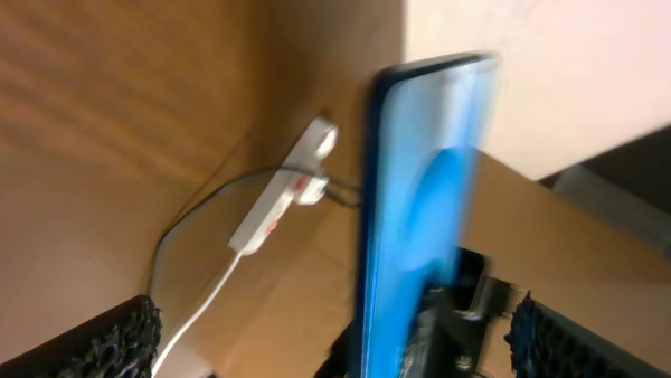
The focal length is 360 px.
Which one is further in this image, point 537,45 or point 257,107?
point 537,45

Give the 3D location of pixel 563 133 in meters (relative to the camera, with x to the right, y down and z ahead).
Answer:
(0.364, -0.089, 0.574)

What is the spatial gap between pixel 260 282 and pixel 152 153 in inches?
20.78

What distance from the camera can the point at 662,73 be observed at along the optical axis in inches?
14.03

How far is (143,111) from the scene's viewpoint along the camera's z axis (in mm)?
236

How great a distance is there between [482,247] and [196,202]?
0.669 m

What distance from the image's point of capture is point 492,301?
222mm

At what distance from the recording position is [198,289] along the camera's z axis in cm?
49.5

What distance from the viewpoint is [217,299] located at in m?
0.579

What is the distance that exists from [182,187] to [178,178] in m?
0.016

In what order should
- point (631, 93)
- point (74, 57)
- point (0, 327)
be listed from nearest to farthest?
point (74, 57) → point (0, 327) → point (631, 93)

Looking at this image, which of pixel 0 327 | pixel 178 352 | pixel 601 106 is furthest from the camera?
pixel 178 352

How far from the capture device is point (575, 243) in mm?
779

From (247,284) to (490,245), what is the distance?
21.03 inches

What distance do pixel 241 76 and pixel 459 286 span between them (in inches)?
9.12

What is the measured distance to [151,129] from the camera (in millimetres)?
251

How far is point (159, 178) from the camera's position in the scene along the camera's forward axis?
11.36 inches

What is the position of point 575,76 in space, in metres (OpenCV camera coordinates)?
(0.293, -0.138, 0.438)

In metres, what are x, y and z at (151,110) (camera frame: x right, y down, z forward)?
(-0.122, -0.052, 0.241)

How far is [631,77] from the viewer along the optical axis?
0.385 m

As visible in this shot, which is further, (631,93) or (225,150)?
(631,93)

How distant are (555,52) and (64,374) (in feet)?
1.671

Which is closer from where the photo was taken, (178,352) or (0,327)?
(0,327)
